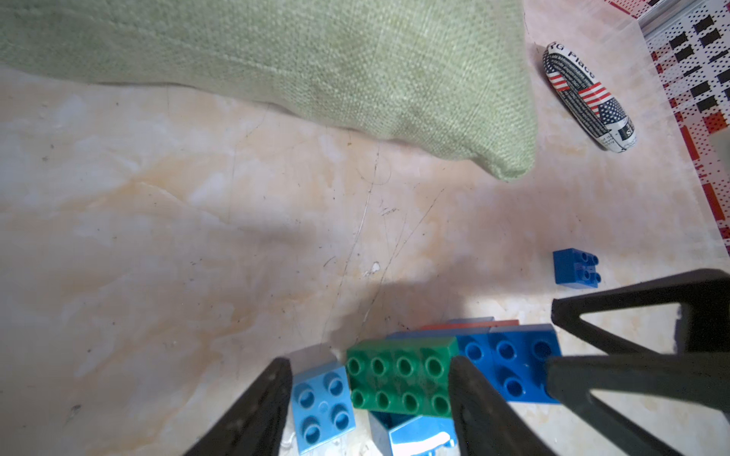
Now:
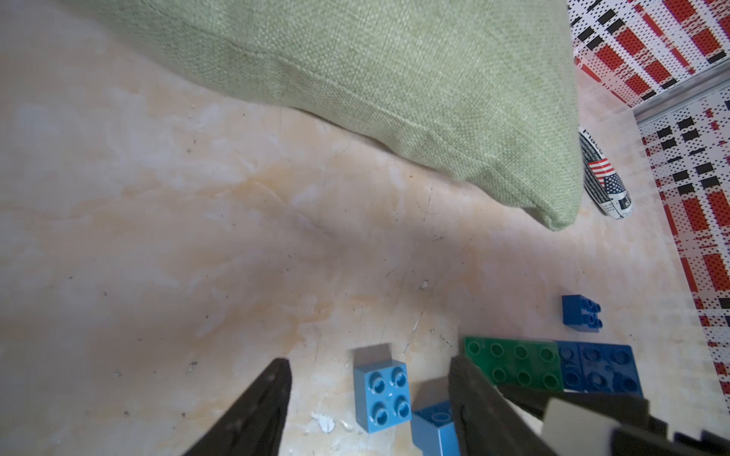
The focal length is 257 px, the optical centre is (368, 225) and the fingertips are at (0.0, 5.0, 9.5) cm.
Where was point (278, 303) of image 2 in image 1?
[182, 320]
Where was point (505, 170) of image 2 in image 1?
[424, 113]
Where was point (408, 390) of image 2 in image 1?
[347, 396]
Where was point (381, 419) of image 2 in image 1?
[311, 437]
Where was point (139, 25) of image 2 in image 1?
out of view
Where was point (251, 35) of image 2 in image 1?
out of view
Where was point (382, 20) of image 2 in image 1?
out of view
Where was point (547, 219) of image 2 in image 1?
[494, 168]
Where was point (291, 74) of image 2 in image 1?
[100, 32]
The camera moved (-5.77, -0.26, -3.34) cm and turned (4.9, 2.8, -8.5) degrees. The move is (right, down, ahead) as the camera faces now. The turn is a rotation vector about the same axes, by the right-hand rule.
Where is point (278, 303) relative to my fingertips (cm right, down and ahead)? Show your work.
Same point in image 1: (182, 320)
Lens distortion: small
With the camera's turn undone = (182, 320) rotated by (-4.9, -2.8, 8.5) degrees = (141, 318)
Disparity in x = 141 - 278 = -137 px
Pixels from centre = 141 - 368 = -227 px
Depth = (focal length * move right - pixels from centre * move ahead) / disparity = (257 * (-5.77) - (-227) * (-3.34)) / (-137) = (-1482.89 - 758.18) / (-137) = -2241.07 / (-137) = 16.4 cm
Right of the camera: about -5.8 cm
Down from the camera: about 4.7 cm
Offset = (right, down, depth) - fingertips = (-5.8, 4.7, 16.4) - (0.0, 5.0, 9.5) = (-5.8, -0.3, 6.9) cm
Between the fingers? no
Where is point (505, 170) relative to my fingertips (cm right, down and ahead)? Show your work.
Same point in image 1: (424, 113)
Lens distortion: small
With the camera's turn undone = (424, 113) rotated by (-4.9, -2.8, 8.5) degrees = (423, 147)
Disparity in x = 423 - 505 = -82 px
Pixels from centre = 423 - 368 = 55 px
Depth = (focal length * move right - pixels from centre * move ahead) / disparity = (257 * (-5.77) - 55 * (-3.34)) / (-82) = (-1482.89 - (-183.7)) / (-82) = -1299.19 / (-82) = 15.8 cm
Right of the camera: about 8.4 cm
Down from the camera: about -3.2 cm
Offset = (right, down, depth) - fingertips = (8.4, -3.2, 15.8) - (0.0, 5.0, 9.5) = (8.4, -8.2, 6.3) cm
Between the fingers? no
